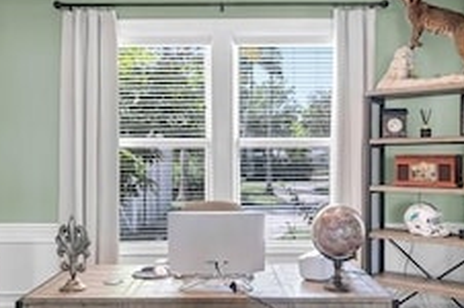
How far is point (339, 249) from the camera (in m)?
2.270
